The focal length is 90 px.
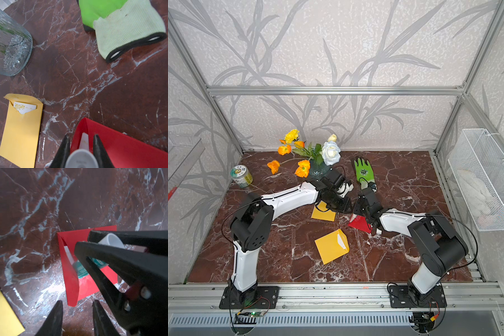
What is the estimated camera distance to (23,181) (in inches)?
4.01

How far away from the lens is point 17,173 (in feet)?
0.321

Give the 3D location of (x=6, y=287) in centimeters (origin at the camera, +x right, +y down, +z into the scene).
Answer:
(-9.3, 3.9, 10.6)

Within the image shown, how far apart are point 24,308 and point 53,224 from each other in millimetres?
111

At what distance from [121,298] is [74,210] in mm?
118

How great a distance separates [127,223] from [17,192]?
0.192 meters

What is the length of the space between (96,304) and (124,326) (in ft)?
0.087

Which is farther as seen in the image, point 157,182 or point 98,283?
point 157,182

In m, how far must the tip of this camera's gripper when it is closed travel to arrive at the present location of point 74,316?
0.088

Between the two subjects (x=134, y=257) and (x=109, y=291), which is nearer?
(x=134, y=257)

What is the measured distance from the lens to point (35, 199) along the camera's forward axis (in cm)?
11.0

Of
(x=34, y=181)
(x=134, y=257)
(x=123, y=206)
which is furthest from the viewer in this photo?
(x=123, y=206)

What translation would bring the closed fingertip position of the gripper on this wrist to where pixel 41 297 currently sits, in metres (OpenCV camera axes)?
(-0.054, 0.010, 0.034)

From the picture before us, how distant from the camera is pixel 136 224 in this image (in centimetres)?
21.4

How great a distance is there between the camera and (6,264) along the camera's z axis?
0.103 m

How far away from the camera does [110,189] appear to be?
0.166 metres

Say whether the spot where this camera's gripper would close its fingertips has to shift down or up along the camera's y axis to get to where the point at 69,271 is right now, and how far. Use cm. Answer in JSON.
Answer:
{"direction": "up", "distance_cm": 2.5}

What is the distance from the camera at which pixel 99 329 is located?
2.80 inches

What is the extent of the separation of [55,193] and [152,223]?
241mm

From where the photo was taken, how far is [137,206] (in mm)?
208

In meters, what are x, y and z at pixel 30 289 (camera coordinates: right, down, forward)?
(-0.072, 0.046, 0.120)

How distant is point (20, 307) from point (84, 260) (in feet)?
0.348

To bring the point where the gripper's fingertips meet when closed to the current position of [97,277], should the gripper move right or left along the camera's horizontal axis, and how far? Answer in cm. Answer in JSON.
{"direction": "right", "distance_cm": 1.8}

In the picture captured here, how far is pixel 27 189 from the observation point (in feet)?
0.343

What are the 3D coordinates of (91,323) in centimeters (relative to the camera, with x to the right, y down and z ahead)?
(1.4, 13.1, 18.6)

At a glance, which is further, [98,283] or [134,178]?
[134,178]

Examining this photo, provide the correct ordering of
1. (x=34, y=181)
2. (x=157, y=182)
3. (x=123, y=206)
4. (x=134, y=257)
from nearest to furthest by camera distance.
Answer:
(x=134, y=257)
(x=34, y=181)
(x=123, y=206)
(x=157, y=182)
